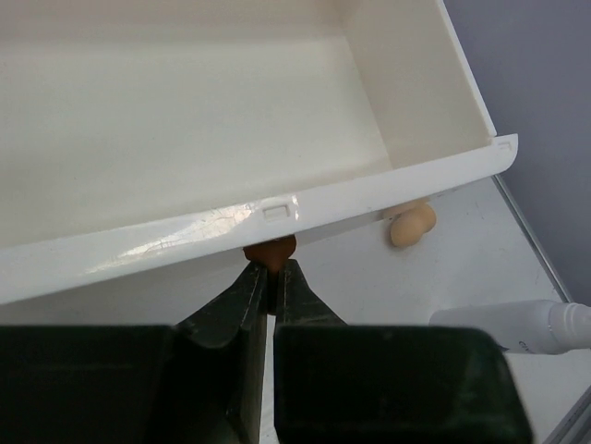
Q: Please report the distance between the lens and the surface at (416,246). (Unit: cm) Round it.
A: Roughly 41 cm from the viewpoint.
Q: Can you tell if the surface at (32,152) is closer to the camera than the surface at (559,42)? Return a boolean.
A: true
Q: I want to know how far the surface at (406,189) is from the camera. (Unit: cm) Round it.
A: About 14 cm from the camera.
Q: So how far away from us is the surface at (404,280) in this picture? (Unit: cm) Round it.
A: Approximately 39 cm.
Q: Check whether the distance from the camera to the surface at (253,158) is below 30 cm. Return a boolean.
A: true
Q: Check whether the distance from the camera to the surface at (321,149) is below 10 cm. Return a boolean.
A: false
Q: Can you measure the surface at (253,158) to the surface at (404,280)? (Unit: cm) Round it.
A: approx 26 cm
